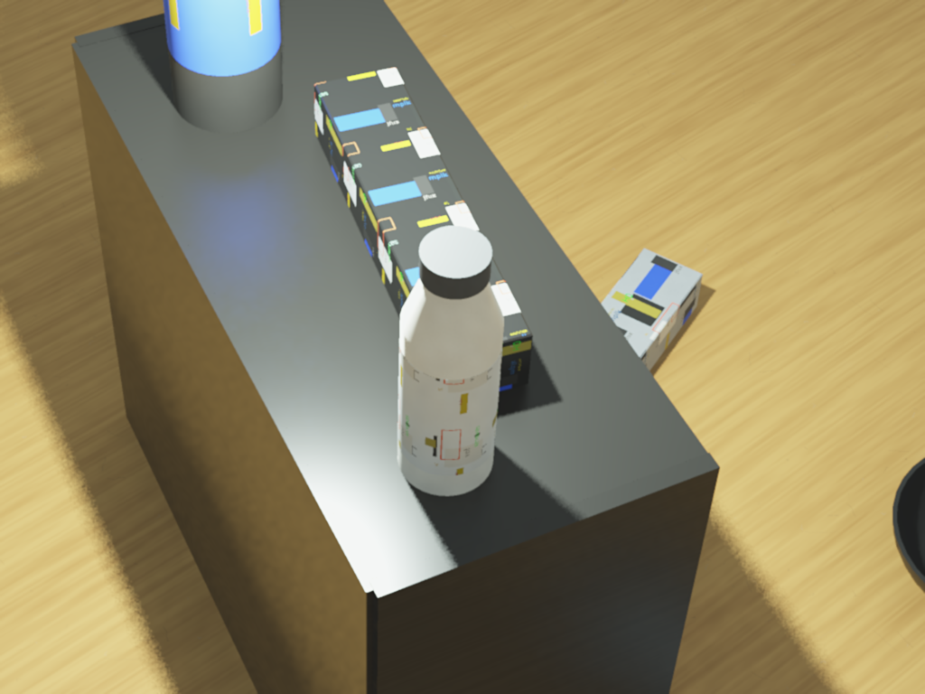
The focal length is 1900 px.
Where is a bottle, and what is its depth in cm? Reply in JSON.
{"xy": [450, 365], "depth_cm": 80.2}
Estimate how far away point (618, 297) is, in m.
1.360
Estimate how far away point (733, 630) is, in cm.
121.9
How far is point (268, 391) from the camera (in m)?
0.907
